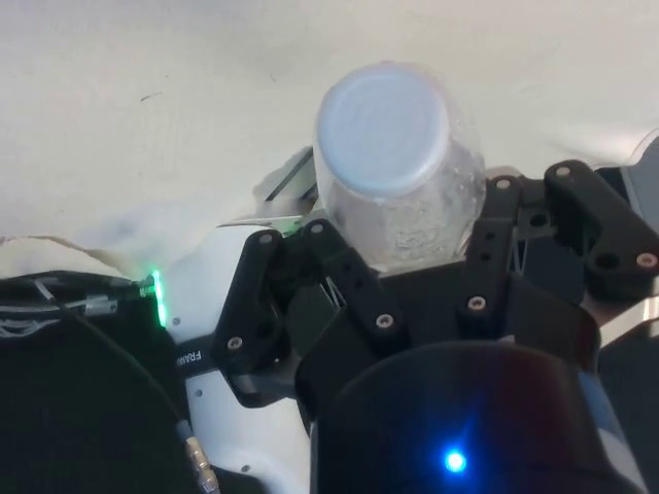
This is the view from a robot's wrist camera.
the surface at (x=309, y=163) depth estimate:
57.4 cm
straight-line distance the surface at (x=277, y=130) to the surface at (x=112, y=408):
54.2 cm
depth at the surface at (x=35, y=360):
87.2 cm
the surface at (x=53, y=276) distance from viewpoint:
70.5 cm
more distant: the surface at (x=112, y=408) or the surface at (x=277, y=130):
The surface at (x=112, y=408)
